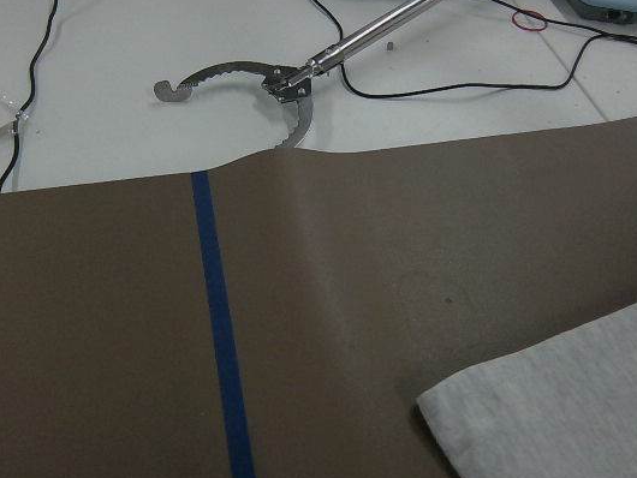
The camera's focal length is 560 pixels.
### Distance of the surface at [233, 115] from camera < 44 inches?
yes

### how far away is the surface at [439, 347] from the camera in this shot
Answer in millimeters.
284 millimeters

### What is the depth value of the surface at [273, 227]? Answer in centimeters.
32.1 centimeters

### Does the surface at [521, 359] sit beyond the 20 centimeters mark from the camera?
yes

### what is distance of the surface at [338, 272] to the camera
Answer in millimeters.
306 millimeters

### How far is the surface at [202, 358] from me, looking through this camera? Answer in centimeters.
27.0 centimeters

